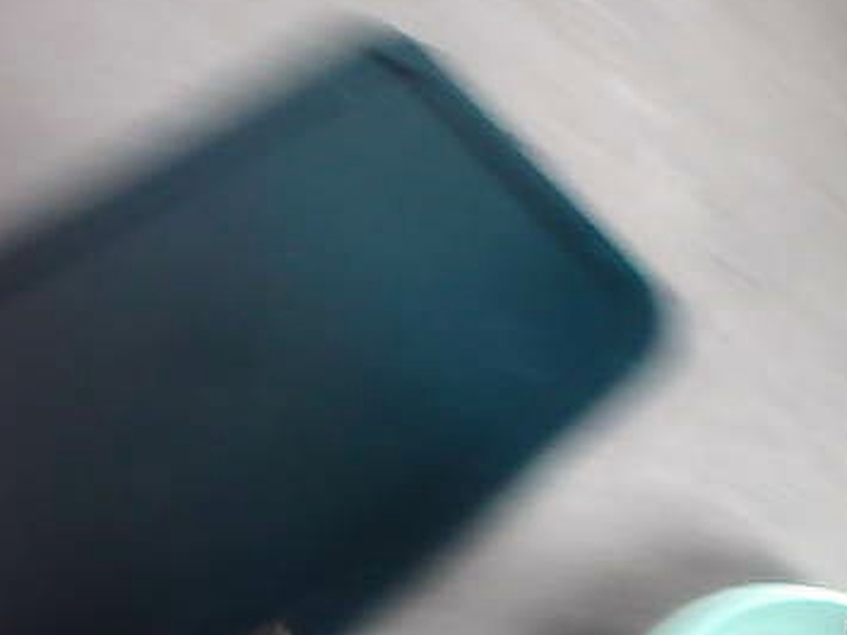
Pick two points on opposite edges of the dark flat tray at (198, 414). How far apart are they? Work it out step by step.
Actual span ≈ 16.1 cm
Opposite edges: (103, 191), (351, 631)
Apparent span = √((351 − 103)² + (631 − 191)²) = 505 px
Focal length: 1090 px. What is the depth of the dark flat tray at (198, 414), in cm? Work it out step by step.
Depth = focal length × actual span / apparent span = 1090 × 16.1 / 505 = 34.8 cm
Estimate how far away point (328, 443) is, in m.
0.33
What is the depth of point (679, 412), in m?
0.37
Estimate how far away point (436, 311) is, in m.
0.36
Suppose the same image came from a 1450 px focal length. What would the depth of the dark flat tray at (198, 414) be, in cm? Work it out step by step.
Depth = focal length × actual span / apparent span = 1450 × 16.1 / 505 = 46.2 cm
